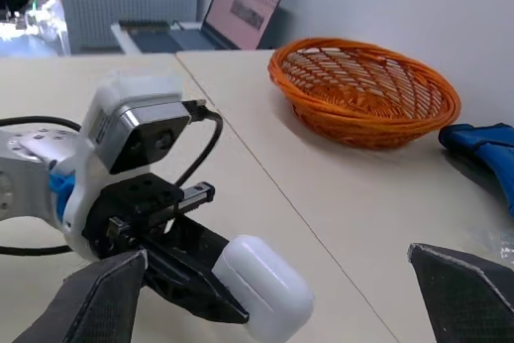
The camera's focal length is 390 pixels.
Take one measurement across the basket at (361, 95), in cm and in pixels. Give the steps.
Real size ≈ 24.7 cm
Edge pixels: (270, 65), (447, 124)
Apparent size = √((447 - 270)² + (124 - 65)²) = 187 px
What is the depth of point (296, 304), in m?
0.172
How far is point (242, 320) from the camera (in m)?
0.182
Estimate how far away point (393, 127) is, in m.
0.465
